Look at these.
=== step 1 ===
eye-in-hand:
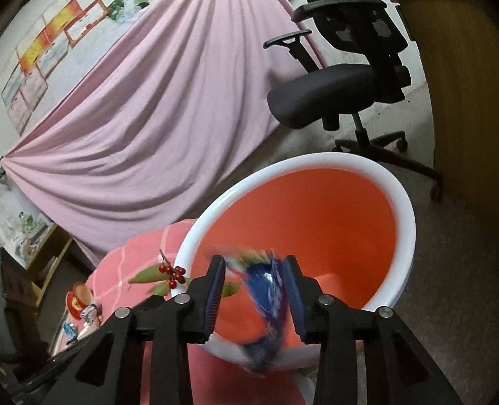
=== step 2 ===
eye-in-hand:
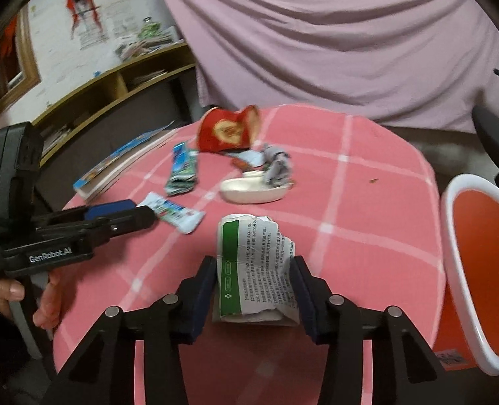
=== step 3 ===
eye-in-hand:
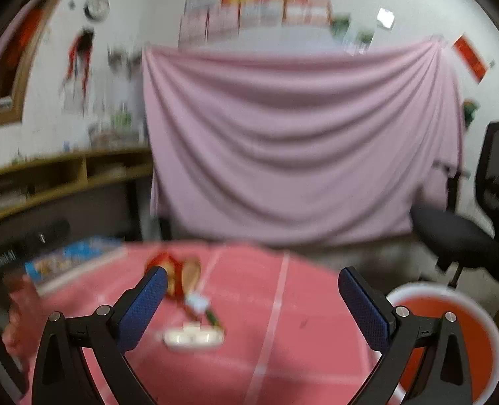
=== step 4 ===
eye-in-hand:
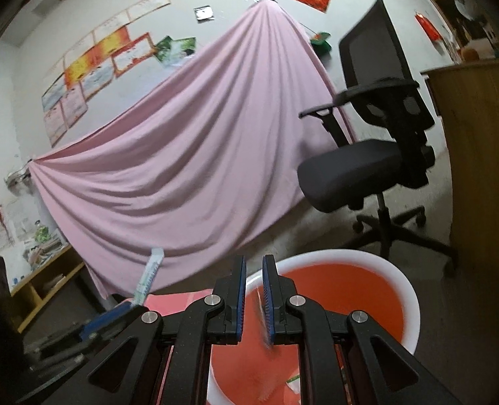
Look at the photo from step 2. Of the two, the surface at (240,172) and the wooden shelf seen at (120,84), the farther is the wooden shelf seen at (120,84).
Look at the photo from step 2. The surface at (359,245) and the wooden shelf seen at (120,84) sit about 90 cm from each other.
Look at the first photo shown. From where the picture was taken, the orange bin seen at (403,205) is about 15 cm away.
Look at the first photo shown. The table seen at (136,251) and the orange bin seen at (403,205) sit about 38 cm from each other.
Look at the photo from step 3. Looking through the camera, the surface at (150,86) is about 93 cm away.
